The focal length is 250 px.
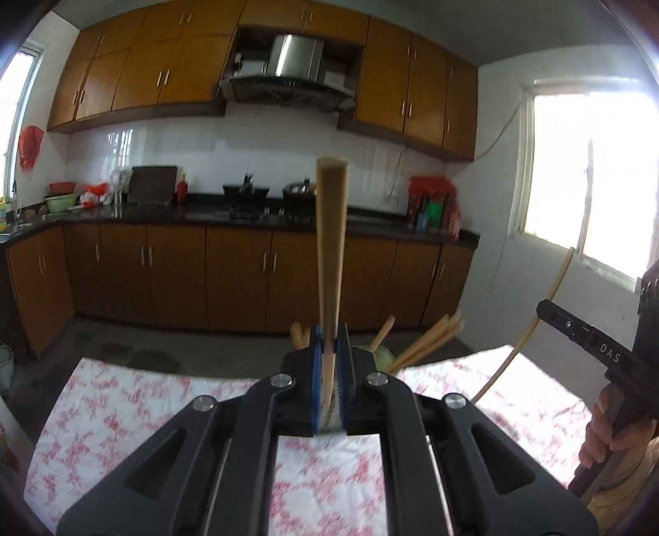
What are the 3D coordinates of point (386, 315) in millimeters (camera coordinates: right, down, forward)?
(421, 329, 1757)

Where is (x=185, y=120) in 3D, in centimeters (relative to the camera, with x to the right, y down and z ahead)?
(-107.7, -112.3, 145.0)

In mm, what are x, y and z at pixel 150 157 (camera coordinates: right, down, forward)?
(-1366, -859, 1461)

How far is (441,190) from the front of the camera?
189.4cm

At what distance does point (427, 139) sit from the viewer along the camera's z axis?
5.245 feet

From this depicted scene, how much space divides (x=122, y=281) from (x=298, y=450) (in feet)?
4.99

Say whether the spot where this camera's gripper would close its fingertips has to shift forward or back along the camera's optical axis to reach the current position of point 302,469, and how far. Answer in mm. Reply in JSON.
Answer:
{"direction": "forward", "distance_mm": 152}

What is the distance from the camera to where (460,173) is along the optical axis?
6.307 ft

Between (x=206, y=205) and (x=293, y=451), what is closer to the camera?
(x=293, y=451)

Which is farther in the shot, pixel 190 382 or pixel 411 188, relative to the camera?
pixel 411 188

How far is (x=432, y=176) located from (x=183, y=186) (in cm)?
209.9

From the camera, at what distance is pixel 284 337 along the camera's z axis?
1634 millimetres

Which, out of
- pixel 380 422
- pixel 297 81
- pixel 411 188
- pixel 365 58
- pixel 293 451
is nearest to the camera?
pixel 380 422

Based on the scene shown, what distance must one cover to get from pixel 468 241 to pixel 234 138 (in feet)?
6.40

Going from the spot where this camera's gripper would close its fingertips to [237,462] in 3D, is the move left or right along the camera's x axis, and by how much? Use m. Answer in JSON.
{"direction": "left", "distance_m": 0.022}

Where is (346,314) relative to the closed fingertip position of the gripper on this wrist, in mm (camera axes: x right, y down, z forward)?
(122, 269, 1538)

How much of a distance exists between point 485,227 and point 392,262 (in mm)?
849

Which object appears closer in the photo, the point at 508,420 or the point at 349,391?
the point at 349,391

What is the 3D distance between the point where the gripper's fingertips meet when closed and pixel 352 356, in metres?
0.04

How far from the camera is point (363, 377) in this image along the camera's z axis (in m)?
0.08

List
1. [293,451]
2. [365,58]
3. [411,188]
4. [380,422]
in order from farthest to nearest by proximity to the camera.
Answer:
[411,188] > [365,58] > [293,451] > [380,422]

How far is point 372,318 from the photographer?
5.687ft

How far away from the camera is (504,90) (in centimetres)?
126.0

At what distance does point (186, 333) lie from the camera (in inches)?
56.64

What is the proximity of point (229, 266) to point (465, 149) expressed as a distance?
6.483 ft

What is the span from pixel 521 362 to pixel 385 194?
172.5 cm

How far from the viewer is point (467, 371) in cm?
55.4
